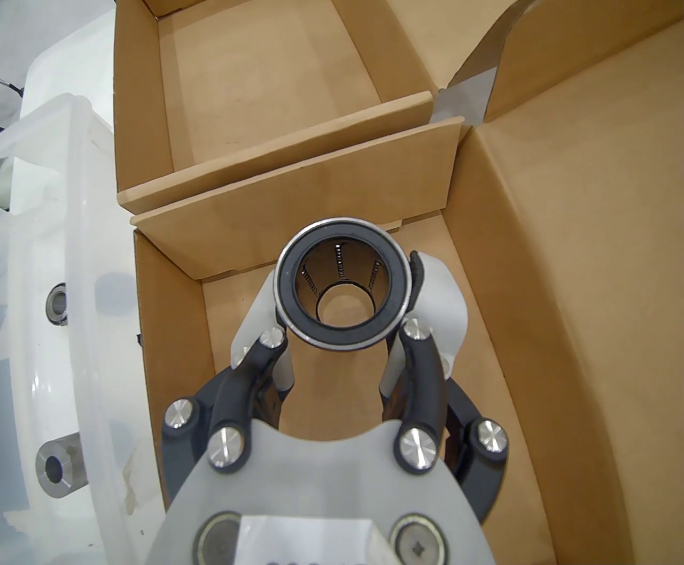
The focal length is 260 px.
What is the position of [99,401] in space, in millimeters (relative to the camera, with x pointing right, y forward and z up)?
(-102, 106, -58)

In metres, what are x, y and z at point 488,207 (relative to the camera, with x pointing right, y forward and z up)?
(0.086, 0.137, 0.035)

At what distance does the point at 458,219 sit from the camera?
17.0 centimetres

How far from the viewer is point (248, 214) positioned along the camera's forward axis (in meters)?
0.158

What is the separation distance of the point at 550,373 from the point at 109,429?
0.686ft

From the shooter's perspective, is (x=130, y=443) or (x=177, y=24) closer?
(x=130, y=443)

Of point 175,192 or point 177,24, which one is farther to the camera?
point 177,24

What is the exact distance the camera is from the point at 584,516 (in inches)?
4.34

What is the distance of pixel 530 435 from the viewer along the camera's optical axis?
0.149 m

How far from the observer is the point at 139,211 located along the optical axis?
0.158m

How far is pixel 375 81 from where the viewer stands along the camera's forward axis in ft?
0.699

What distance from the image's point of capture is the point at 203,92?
24.9 cm

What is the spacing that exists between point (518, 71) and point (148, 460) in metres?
0.257

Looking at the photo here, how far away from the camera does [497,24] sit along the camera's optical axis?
0.320ft

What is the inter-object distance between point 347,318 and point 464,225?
10.2cm

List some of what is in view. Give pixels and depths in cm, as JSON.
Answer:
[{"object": "bearing", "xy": [343, 337], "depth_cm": 9.3}]

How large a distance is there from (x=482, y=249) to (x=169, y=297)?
204 millimetres

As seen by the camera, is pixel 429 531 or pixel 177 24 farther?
pixel 177 24
